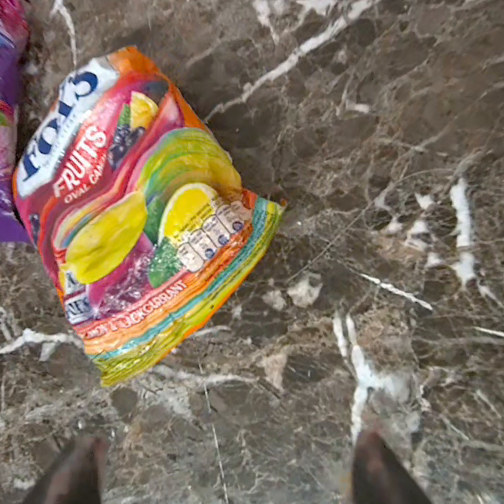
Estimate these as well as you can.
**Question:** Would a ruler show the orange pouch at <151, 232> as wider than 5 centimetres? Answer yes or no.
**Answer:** Yes.

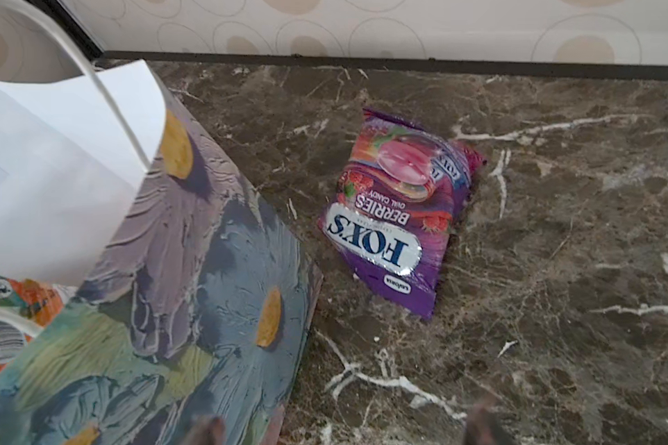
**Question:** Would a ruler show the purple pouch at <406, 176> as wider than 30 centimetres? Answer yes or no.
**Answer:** No.

